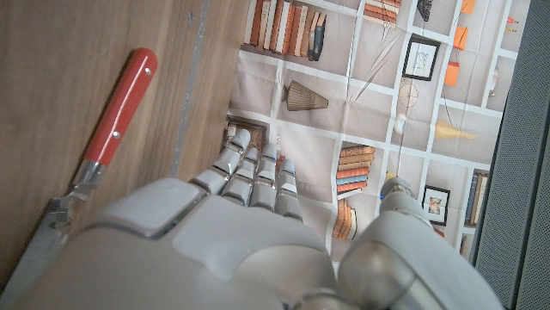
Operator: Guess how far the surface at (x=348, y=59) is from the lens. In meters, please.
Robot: approx. 0.551 meters
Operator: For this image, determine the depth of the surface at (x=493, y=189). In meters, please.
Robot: approx. 1.137 meters
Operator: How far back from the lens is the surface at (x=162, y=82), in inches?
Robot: approx. 7.6 inches
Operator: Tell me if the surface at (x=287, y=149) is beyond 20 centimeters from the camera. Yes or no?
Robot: yes
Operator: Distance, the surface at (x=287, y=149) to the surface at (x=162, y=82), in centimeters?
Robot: approx. 38.3 centimeters
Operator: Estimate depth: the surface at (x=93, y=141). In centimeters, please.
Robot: approx. 12.5 centimeters
